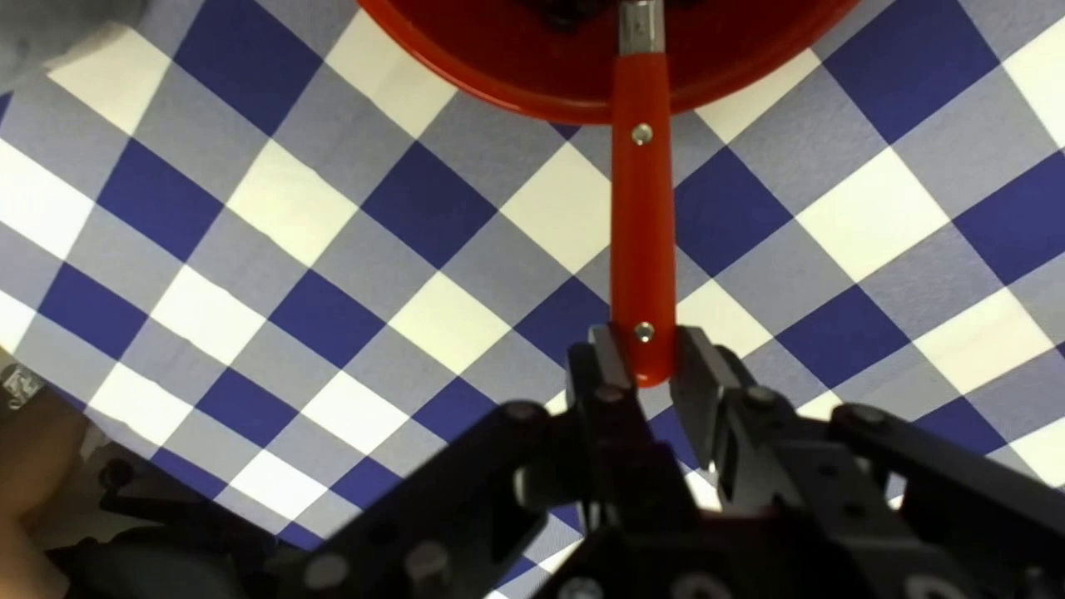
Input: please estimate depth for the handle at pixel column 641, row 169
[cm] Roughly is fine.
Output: 16
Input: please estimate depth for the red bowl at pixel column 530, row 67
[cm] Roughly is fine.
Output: 18
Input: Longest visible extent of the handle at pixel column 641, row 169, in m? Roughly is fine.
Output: 0.09
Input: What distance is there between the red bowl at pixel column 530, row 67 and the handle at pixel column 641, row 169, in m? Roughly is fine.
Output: 0.05
